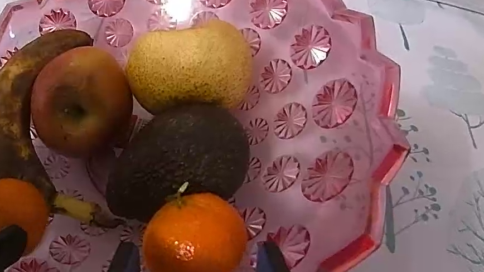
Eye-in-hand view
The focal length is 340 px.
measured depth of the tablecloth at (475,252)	16.3 centimetres.
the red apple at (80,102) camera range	17.7 centimetres.
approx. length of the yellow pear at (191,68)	7.2 centimetres.
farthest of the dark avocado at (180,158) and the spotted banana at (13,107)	The spotted banana.
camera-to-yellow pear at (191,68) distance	17.0 centimetres.
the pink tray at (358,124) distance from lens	15.4 centimetres.
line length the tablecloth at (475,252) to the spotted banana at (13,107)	31.1 centimetres.
